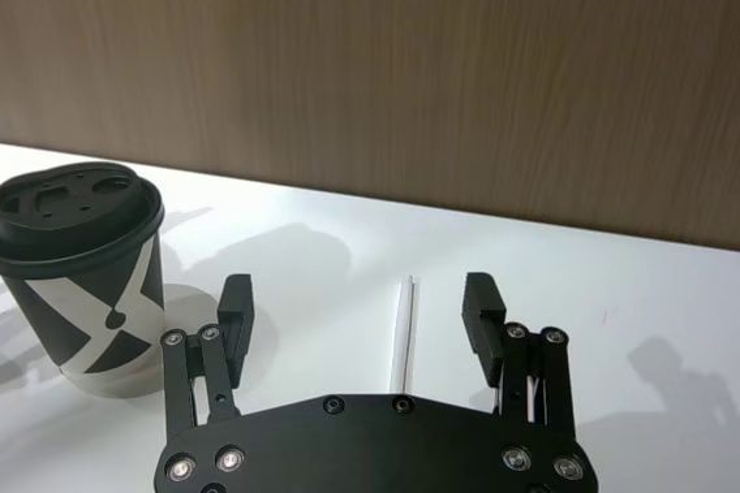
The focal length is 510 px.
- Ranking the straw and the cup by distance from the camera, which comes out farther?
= straw
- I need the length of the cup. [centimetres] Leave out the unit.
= 12.0
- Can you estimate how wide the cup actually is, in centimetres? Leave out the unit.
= 7.9
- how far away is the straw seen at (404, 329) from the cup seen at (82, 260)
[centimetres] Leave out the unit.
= 19.1
